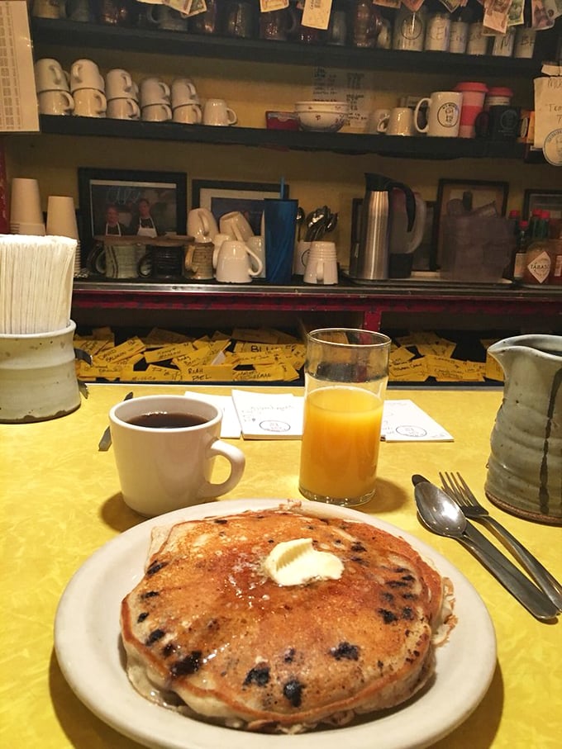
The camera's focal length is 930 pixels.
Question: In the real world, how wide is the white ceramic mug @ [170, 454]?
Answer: Close to 11.2 centimetres.

